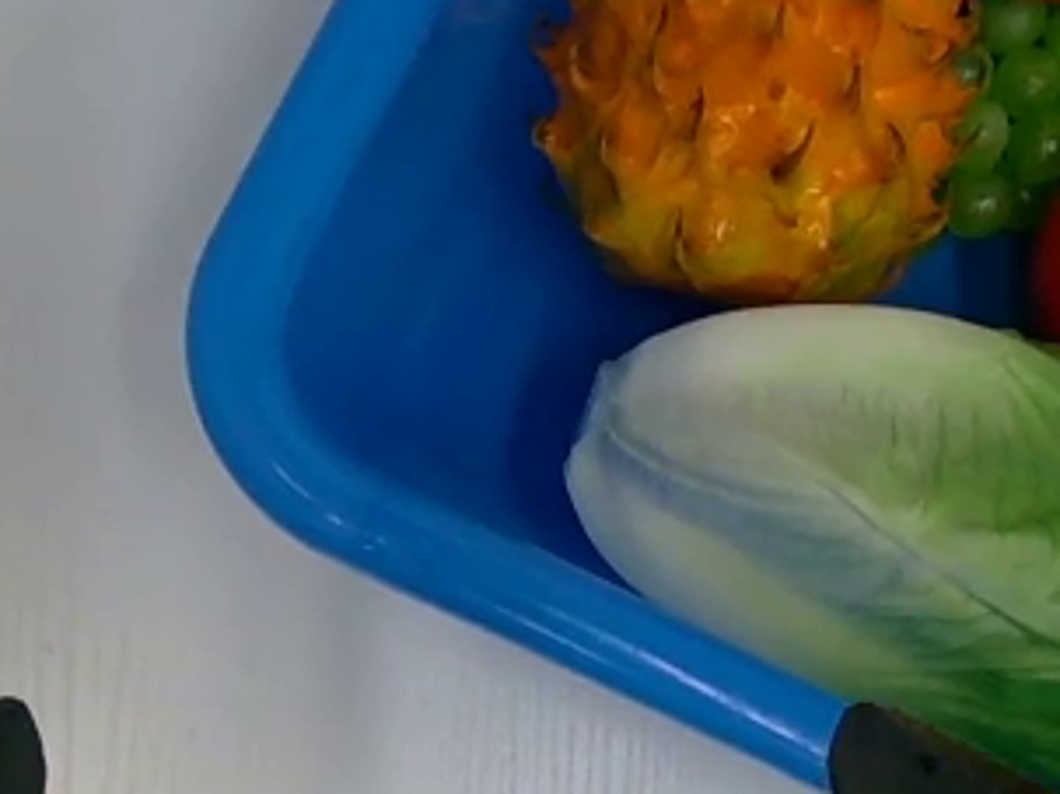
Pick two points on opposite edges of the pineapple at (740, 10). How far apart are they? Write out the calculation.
Physical size ~ 9.1 cm
Opposite edges: (571, 10), (974, 10)
Size in the image = 974 - 571 = 403 px
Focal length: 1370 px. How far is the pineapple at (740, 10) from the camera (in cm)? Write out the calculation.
Distance from the camera = focal length * physical size / size in the image = 1370 * 9.1 / 403 = 30.9 cm
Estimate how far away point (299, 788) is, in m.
0.369
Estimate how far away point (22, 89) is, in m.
0.369
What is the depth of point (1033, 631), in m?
0.292
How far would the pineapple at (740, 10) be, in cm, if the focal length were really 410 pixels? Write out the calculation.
Distance from the camera = focal length * physical size / size in the image = 410 * 9.1 / 403 = 9.3 cm
